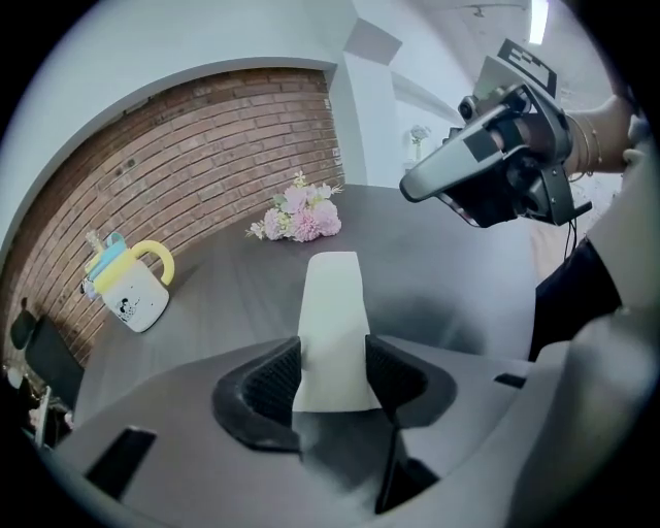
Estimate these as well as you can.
Q1. What's the distance to the spot at (299, 168) from the camera position?
A1. Roughly 30.2 inches.

Q2. Need to know if the spot at (448, 223) is further from the camera than the spot at (329, 129). Answer yes or no.
A2. no

Q3. Camera-wise, the spot at (295, 137) or the spot at (447, 229), which is closer?
A3. Going with the spot at (447, 229).

Q4. In this photo, does the spot at (266, 261) lie less than 6.5 inches from the point the shot was taken from? Answer yes or no.
A4. no

Q5. What's the depth of the spot at (190, 282) in this frame?
A5. I'd say 11.0 inches.

